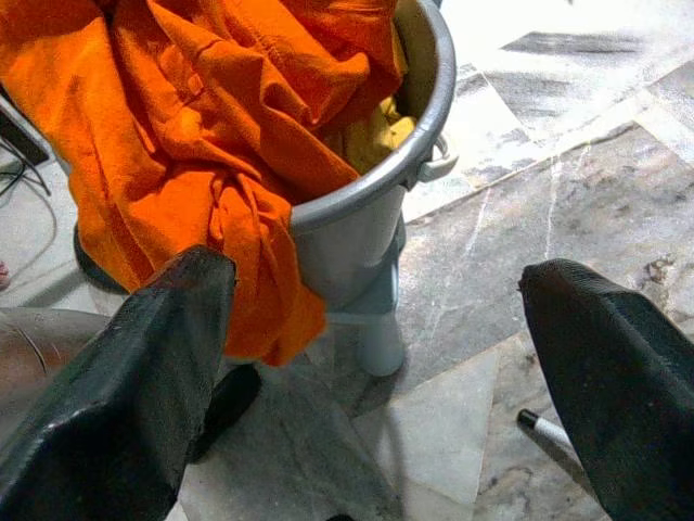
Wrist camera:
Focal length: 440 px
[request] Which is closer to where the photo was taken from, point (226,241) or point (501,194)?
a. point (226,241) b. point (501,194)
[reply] a
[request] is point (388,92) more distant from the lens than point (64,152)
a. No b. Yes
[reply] b
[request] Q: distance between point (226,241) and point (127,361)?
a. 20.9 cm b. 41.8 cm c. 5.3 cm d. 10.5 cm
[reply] a
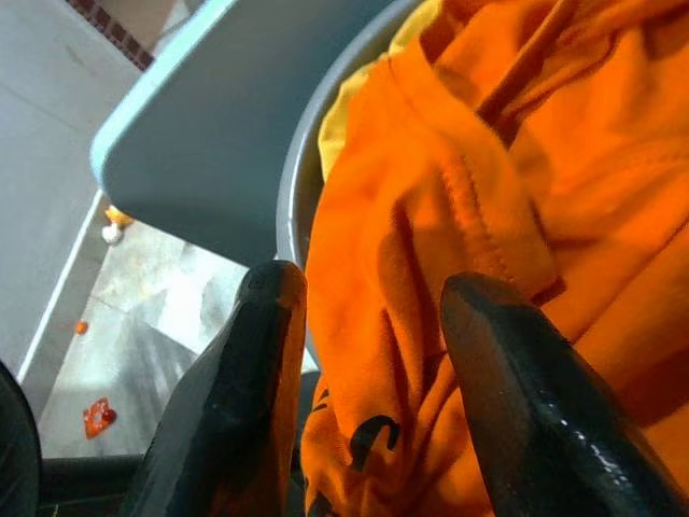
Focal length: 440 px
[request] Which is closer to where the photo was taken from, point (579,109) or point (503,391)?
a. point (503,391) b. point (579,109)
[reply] a
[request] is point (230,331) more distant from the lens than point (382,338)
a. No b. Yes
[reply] a
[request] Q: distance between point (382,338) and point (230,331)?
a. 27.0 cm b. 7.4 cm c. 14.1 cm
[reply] b
